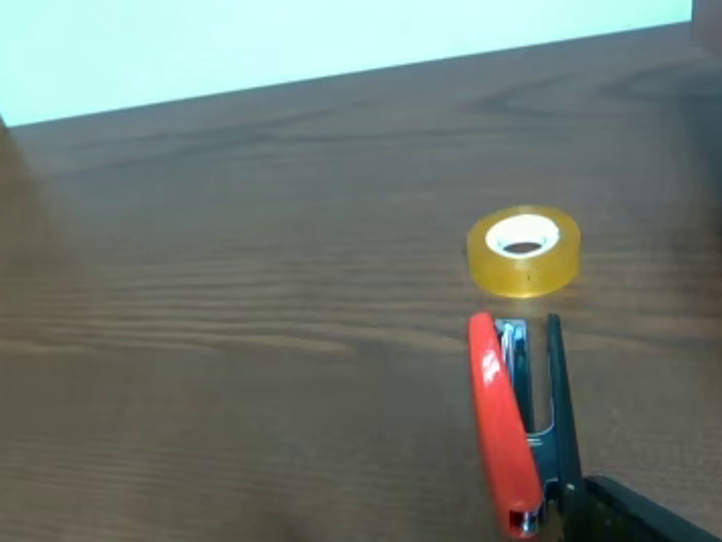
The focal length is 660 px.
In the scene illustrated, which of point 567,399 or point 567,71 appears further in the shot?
point 567,71

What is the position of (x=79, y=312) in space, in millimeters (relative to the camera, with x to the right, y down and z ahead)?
(-181, 27, 402)

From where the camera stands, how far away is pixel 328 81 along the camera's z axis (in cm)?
60.9

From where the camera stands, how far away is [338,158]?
1.620ft

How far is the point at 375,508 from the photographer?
266 millimetres

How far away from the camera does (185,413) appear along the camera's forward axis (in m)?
0.321

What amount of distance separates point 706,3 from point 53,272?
1.352 feet

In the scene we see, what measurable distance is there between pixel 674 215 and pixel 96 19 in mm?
527

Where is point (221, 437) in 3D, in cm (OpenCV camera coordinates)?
(-6.7, 7.9, 30.5)

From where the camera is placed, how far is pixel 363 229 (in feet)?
1.373

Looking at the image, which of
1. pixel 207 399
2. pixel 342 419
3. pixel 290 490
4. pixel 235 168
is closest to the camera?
pixel 290 490

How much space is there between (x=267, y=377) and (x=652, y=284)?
0.629 ft

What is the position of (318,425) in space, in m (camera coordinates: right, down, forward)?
(-0.020, 0.071, 0.304)

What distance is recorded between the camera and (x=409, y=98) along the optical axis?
550 mm

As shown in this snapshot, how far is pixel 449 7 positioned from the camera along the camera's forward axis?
1.878 ft

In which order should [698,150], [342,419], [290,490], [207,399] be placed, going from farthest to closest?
[698,150]
[207,399]
[342,419]
[290,490]

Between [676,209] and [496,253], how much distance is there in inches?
4.27

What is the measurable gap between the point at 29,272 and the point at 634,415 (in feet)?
1.290

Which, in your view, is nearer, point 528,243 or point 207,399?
point 207,399

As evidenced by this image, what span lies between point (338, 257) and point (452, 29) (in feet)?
0.939

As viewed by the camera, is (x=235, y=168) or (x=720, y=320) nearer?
(x=720, y=320)

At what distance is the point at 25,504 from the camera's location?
291 millimetres

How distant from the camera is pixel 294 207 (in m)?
0.454
